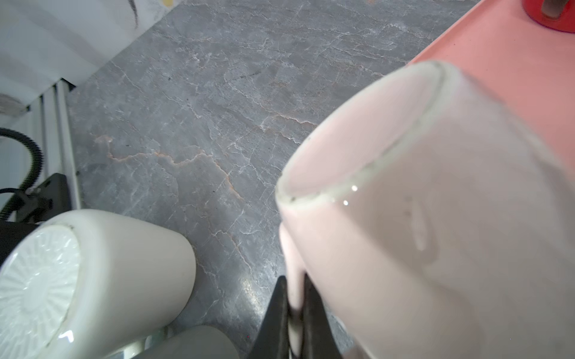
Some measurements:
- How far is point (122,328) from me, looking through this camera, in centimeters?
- About 12.3 centimeters.
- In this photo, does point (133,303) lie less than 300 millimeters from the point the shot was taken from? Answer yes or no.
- Yes.
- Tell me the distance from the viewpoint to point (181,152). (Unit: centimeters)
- About 24.3 centimeters.
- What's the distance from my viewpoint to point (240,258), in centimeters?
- About 18.3 centimeters.
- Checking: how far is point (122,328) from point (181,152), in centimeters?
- About 16.7 centimeters.
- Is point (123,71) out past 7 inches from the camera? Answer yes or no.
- Yes.
